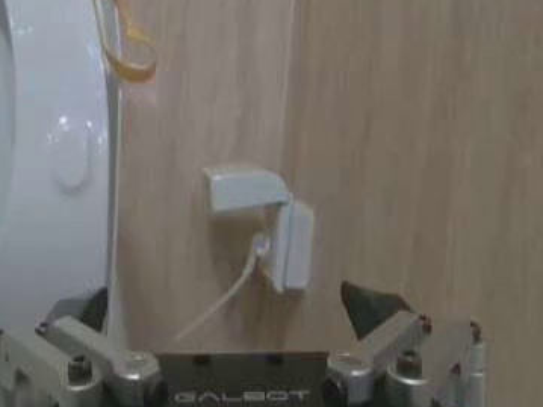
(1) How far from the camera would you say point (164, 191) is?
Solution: 29.8 inches.
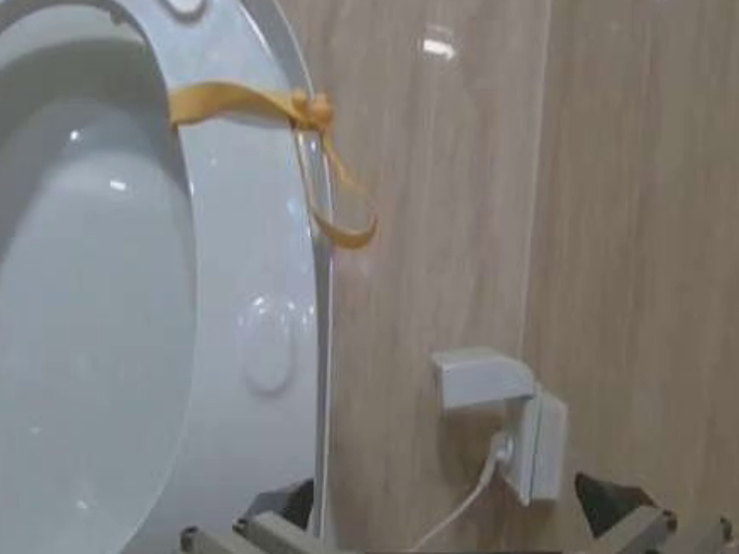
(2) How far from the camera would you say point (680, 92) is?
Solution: 20.5 inches.
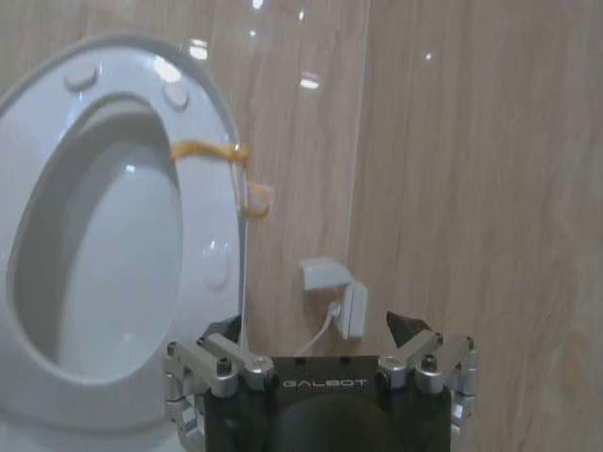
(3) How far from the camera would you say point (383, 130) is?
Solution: 30.6 inches.
